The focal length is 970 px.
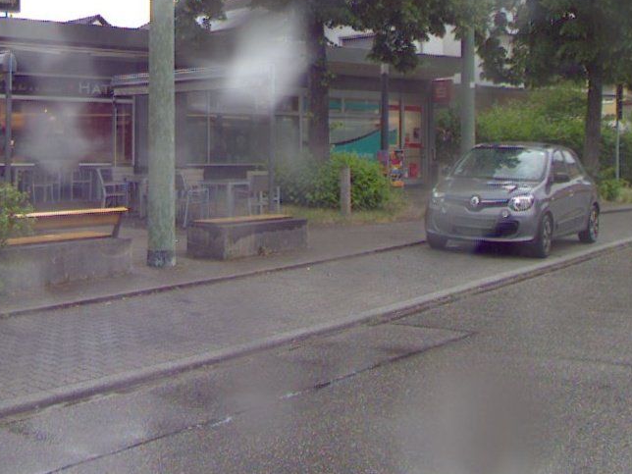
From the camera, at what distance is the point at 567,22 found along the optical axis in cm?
2557

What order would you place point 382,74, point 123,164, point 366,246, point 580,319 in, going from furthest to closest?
1. point 382,74
2. point 123,164
3. point 366,246
4. point 580,319

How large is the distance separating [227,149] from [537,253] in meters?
13.3

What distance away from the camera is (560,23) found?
85.7 ft

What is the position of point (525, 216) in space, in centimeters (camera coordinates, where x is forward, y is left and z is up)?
(1429, -277, 32)

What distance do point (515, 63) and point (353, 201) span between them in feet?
34.6

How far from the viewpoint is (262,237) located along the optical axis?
13.2m

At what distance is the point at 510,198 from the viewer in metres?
14.4

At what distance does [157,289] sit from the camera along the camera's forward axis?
9772mm

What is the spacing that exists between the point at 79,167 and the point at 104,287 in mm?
13681

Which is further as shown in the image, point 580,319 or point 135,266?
point 135,266

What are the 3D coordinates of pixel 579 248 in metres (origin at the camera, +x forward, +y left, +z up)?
(15.17, -3.65, -0.10)

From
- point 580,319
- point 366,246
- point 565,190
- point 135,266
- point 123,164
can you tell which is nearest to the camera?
point 580,319

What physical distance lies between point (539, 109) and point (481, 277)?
26566mm

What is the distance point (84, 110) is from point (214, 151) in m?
3.65

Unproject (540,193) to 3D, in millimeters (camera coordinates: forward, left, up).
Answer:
(14440, -2996, 615)

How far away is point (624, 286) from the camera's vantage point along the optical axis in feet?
37.0

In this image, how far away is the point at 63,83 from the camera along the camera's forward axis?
73.2 ft

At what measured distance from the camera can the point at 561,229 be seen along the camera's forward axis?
17057 millimetres

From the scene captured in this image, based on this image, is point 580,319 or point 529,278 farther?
point 529,278

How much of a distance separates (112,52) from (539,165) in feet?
38.3

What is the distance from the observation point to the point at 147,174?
1145cm
